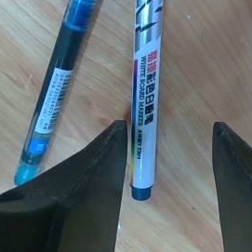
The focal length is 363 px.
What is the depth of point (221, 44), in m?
0.144
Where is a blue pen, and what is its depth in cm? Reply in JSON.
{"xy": [68, 47], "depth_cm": 13.6}
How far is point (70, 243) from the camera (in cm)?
6.3
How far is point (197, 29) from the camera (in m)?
0.142
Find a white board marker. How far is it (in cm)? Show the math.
Pixel: (147, 28)
Endpoints: (134, 30), (161, 31)
Apparent size = sqrt((161 - 134)^2 + (31 - 30)^2) = 27 px
Physical size: about 1.0 cm
Distance from the camera = focal length * physical size / apparent size = 363 * 1.0 / 27 = 13.4 cm
